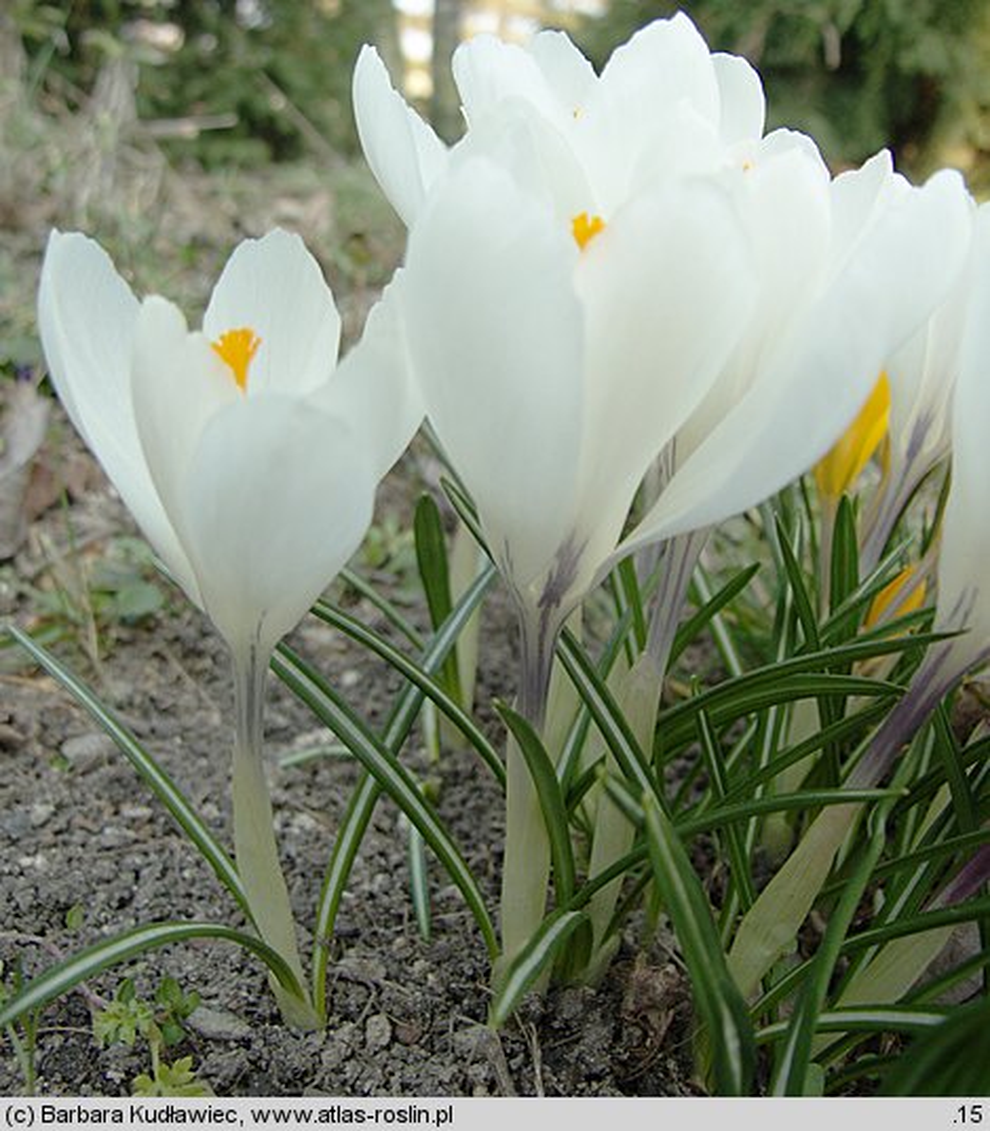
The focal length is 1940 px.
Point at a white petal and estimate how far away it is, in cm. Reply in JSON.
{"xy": [501, 357], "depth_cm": 22.4}
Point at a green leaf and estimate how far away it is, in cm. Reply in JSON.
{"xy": [372, 790], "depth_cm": 29.0}
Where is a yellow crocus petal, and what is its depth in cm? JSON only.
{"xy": [855, 444], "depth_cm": 32.6}
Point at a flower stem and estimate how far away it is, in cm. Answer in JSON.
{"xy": [642, 729], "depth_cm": 27.2}
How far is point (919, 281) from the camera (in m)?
0.225
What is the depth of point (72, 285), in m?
0.251
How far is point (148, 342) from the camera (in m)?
0.230
